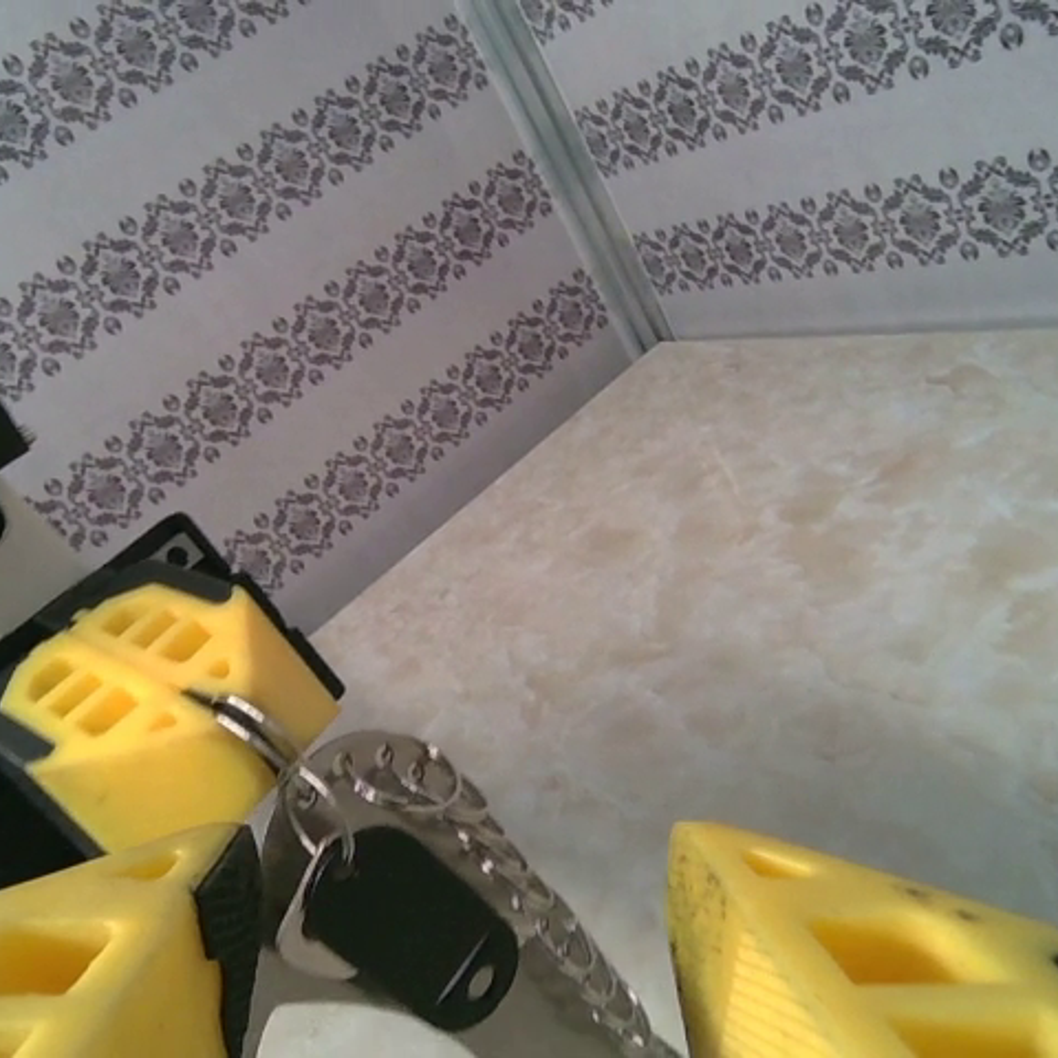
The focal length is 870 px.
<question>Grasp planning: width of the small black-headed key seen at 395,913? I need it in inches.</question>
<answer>Around 0.9 inches, I'd say.</answer>
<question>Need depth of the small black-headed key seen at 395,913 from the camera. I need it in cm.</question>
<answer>Estimated at 14.4 centimetres.</answer>
